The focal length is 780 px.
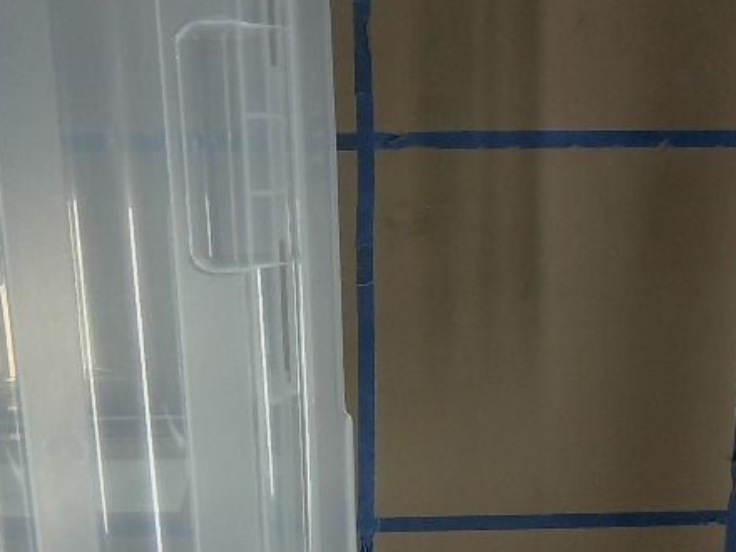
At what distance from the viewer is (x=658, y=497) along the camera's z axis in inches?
19.18

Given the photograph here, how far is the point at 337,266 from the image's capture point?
295mm

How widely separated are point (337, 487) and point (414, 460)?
0.179 metres

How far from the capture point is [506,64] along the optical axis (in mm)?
444

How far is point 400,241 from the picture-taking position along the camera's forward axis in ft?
1.505

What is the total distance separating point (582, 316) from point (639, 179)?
8.7 cm

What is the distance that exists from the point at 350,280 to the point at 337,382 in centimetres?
16.6

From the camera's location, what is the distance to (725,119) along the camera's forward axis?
45.1 centimetres

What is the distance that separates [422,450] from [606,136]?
21.8 cm

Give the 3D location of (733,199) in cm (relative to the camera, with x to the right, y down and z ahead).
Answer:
(21.7, -4.5, 45.8)

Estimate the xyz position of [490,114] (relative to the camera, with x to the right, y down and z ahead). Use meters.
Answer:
(0.071, -0.093, 0.448)

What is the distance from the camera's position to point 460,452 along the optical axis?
48.0 centimetres

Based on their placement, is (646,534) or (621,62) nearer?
(621,62)

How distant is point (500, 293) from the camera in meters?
0.465

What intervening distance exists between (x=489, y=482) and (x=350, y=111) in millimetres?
242

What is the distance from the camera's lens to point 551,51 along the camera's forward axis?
443 mm

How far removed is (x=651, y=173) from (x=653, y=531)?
0.747 feet

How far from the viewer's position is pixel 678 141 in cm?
45.2

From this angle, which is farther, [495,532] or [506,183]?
[495,532]

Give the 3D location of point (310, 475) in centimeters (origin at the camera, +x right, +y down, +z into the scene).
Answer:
(-2.3, 8.1, 31.3)
